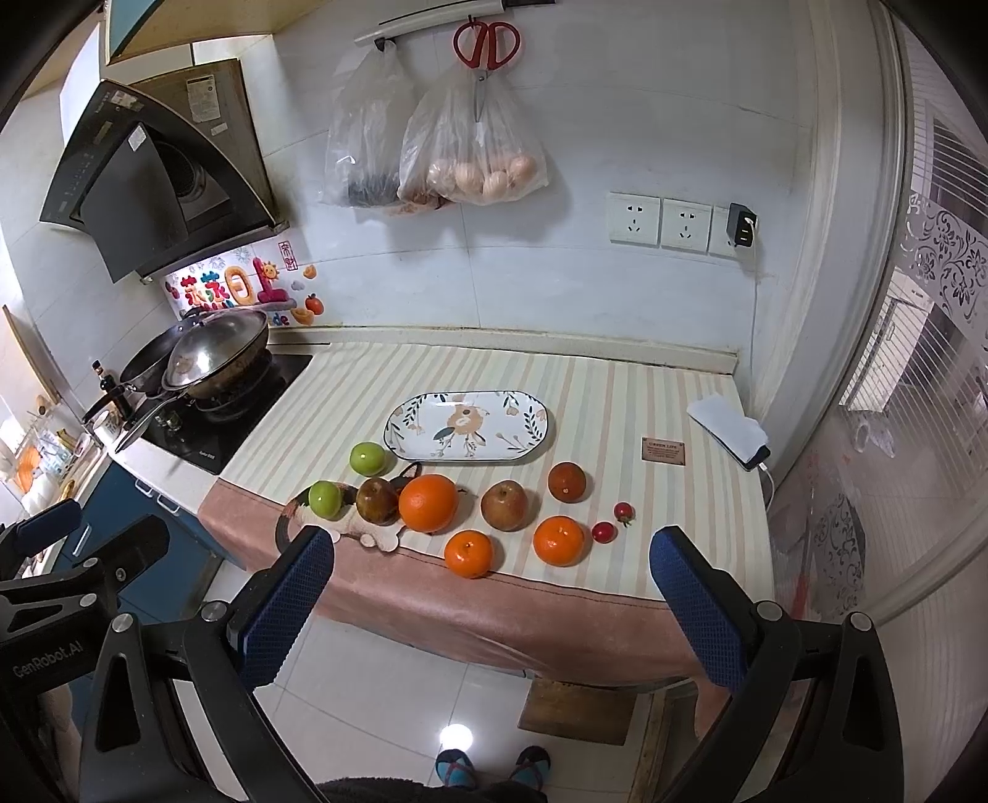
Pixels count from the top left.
- distance from camera to the counter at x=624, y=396?
- 68.3 centimetres or so.
- Is the brownish-red apple's width under 10 centimetres?
- Yes.
- What's the spatial distance between the counter and the oval plate at x=470, y=427?
- They're about 29.2 centimetres apart.
